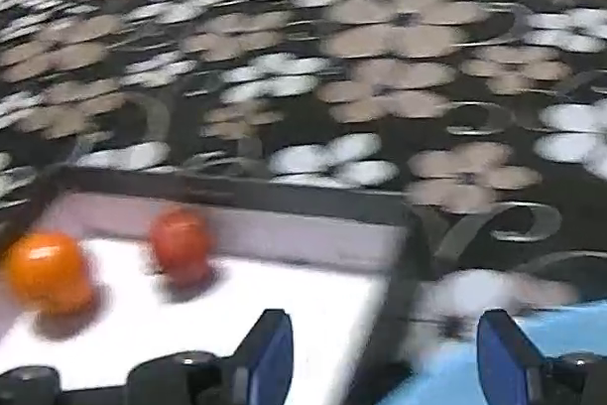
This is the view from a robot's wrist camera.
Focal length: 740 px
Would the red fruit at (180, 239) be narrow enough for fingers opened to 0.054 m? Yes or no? yes
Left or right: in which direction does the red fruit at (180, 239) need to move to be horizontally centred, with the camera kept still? right
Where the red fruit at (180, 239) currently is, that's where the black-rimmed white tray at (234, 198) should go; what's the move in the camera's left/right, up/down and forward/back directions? left 0.021 m, then down 0.017 m, then back 0.009 m
